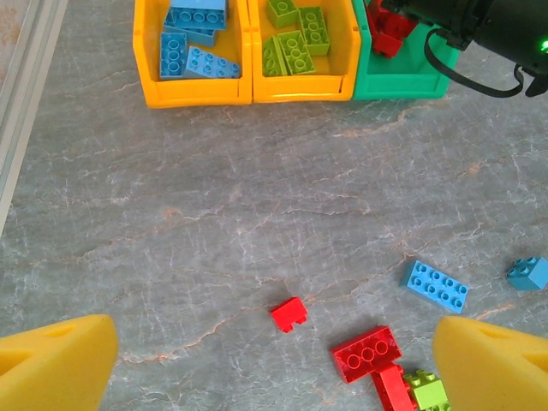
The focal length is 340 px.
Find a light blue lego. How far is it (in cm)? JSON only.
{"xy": [527, 276], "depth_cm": 36.2}
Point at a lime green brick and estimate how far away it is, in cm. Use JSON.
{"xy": [312, 26], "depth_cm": 43.9}
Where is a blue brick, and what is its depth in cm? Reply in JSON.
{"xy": [431, 284], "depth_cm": 36.2}
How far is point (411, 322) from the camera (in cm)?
36.8
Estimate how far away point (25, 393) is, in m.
0.061
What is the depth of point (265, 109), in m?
0.424
